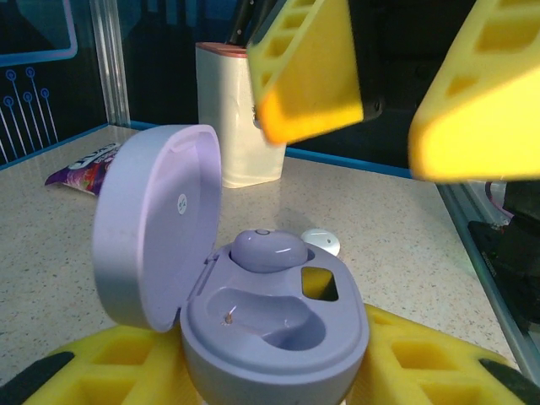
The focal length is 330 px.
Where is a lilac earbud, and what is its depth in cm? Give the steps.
Pixel: (261, 251)
Endpoints: (231, 251), (307, 251)
Size in the image = 307 - 231 = 76 px
Real size: about 2.1 cm
Distance from the camera = focal length * real size / size in the image = 330 * 2.1 / 76 = 9.1 cm
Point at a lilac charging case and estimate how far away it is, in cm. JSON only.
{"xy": [280, 331], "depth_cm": 7.1}
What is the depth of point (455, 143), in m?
0.07
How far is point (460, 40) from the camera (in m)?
0.07
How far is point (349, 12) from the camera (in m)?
0.12
